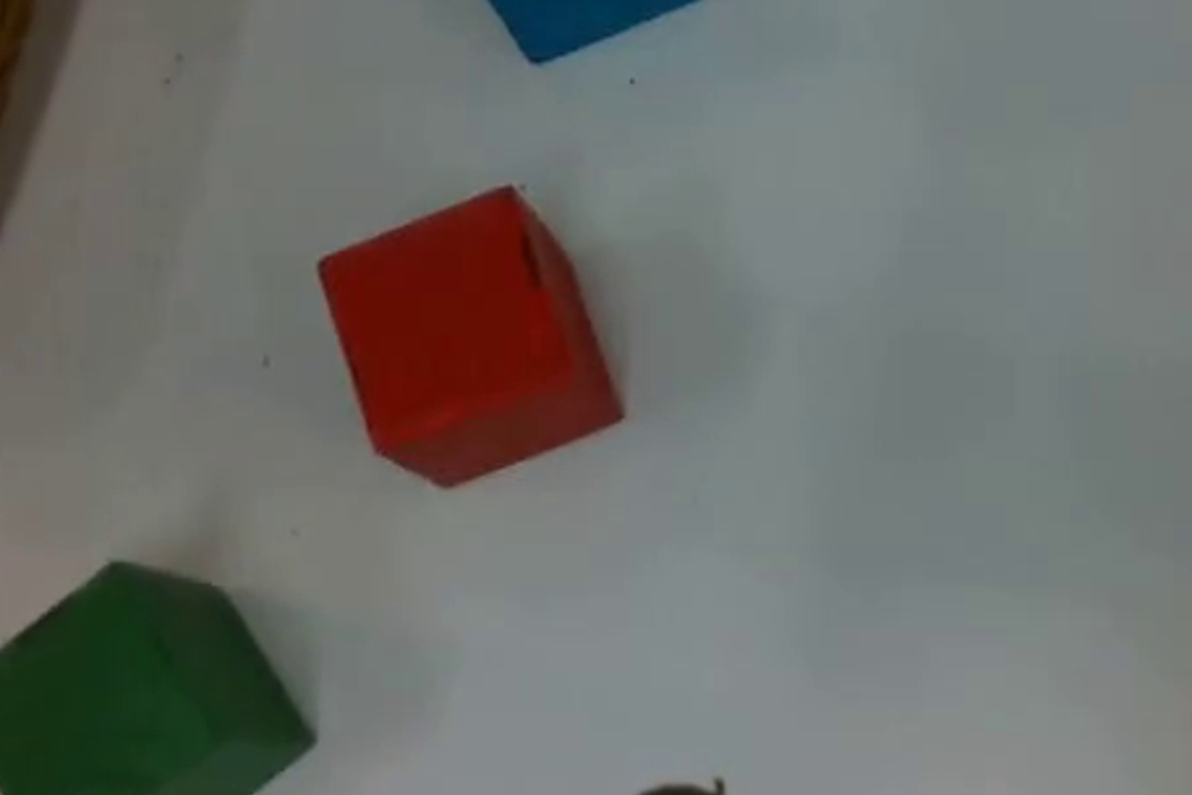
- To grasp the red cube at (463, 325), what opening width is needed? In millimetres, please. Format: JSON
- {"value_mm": 59}
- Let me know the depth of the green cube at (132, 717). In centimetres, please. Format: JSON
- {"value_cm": 35.3}
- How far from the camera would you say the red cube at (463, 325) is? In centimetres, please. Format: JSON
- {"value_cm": 36.2}
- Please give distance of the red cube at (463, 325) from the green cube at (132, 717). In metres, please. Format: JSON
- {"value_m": 0.112}
